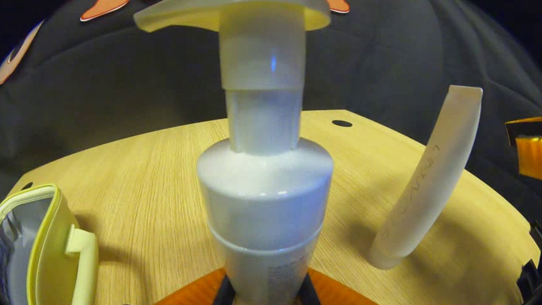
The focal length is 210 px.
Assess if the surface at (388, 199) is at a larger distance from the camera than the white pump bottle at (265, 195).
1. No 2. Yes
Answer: 2
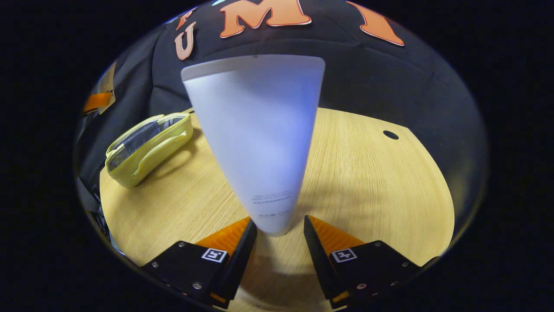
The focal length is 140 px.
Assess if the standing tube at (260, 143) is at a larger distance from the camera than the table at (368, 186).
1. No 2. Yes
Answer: 1
